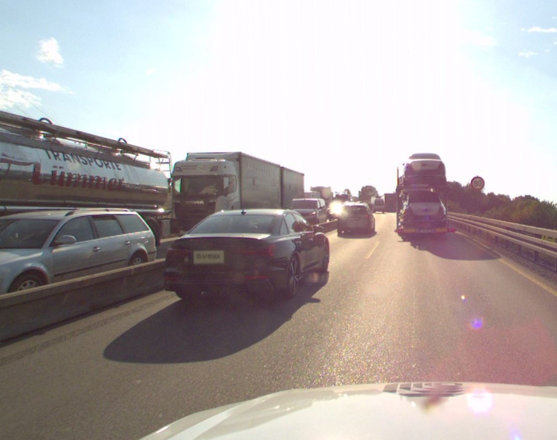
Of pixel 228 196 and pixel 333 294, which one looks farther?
pixel 228 196

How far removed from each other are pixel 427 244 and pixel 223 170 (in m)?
9.98

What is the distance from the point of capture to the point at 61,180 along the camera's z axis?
13841 millimetres

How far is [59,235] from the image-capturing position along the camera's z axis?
8909 mm

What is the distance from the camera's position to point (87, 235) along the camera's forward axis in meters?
9.85

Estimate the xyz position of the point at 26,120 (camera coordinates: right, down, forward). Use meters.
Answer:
(-5.25, -2.23, 12.74)

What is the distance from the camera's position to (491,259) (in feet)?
39.9

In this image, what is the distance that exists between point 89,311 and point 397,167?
18.3 meters

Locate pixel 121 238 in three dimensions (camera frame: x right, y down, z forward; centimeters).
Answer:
(-270, 32, 1029)

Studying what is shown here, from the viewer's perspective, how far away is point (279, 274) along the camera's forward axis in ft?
24.3

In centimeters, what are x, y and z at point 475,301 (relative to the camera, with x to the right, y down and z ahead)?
(302, 126, 699)

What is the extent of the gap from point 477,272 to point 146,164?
12646mm

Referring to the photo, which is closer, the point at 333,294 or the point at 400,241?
the point at 333,294

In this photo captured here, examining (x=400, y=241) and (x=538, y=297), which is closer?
(x=538, y=297)

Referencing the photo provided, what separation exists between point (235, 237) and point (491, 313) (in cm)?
367

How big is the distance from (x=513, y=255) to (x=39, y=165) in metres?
12.1

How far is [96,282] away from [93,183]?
7203 mm

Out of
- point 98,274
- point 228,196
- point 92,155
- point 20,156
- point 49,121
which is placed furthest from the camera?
point 228,196

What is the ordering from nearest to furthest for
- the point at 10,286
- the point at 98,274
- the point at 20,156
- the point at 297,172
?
1. the point at 10,286
2. the point at 98,274
3. the point at 20,156
4. the point at 297,172

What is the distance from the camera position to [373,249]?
16.2 meters

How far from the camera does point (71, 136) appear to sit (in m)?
14.9

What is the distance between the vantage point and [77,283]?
783 cm

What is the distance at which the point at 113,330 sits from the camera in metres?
6.80
